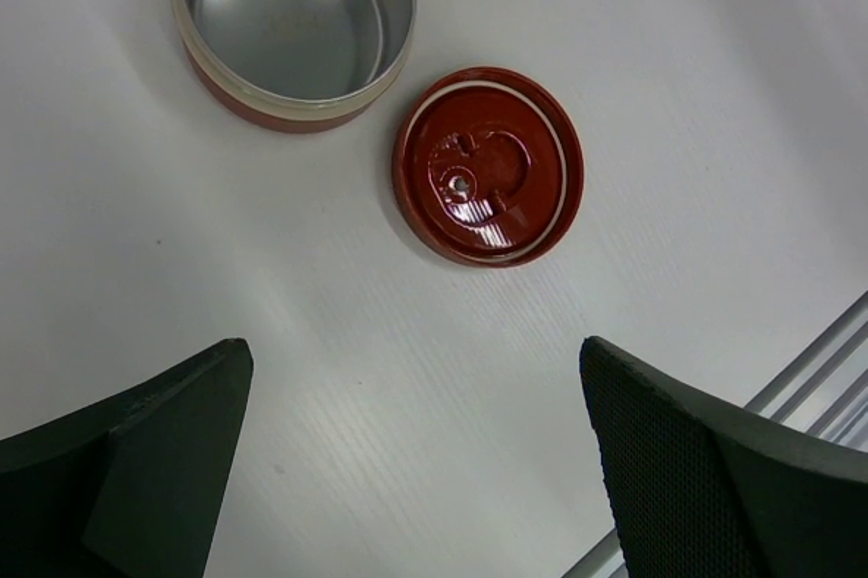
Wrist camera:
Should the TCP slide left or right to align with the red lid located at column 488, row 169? right
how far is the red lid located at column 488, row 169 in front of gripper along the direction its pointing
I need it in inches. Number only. 7.4
